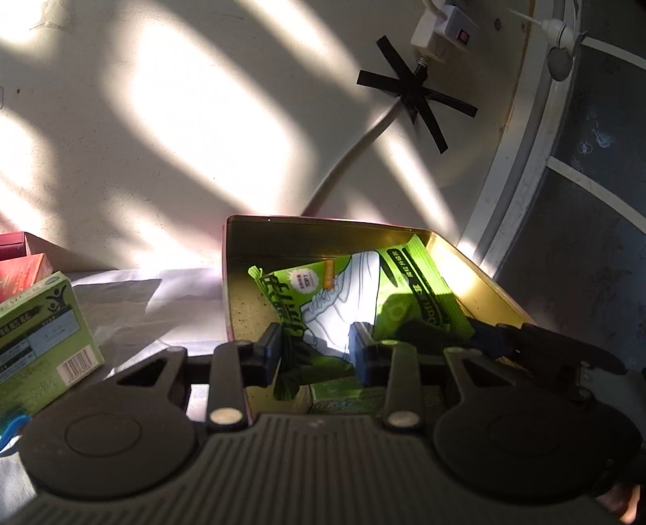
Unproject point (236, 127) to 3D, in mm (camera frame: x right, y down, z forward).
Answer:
(-81, -137, 285)

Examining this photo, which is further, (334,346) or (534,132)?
(534,132)

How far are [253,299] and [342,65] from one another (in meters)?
0.279

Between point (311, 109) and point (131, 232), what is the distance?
9.69 inches

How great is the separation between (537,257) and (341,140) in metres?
0.437

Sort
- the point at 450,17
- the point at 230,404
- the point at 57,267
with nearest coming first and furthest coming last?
the point at 230,404
the point at 450,17
the point at 57,267

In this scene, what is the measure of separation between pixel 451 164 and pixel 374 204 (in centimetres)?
16.1

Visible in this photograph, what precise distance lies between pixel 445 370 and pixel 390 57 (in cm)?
35.3

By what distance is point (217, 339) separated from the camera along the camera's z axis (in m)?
0.260

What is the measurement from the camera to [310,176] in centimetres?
35.6

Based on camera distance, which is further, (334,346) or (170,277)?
(170,277)

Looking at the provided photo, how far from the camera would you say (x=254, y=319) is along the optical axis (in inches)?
11.48

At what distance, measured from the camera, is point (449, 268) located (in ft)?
1.317

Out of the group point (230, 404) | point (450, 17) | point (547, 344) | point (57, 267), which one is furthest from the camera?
point (57, 267)

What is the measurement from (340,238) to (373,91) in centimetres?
19.5

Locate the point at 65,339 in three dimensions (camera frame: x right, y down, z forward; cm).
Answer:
(-18.2, 5.8, 15.8)

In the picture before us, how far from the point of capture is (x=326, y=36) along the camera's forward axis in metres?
0.259

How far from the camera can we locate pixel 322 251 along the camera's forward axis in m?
0.405

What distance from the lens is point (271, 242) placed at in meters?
0.372

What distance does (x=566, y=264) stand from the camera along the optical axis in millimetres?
408

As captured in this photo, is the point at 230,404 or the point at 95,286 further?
the point at 95,286

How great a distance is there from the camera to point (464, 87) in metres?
0.363

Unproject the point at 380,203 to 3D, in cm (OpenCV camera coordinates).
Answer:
(9.7, -8.2, 42.7)
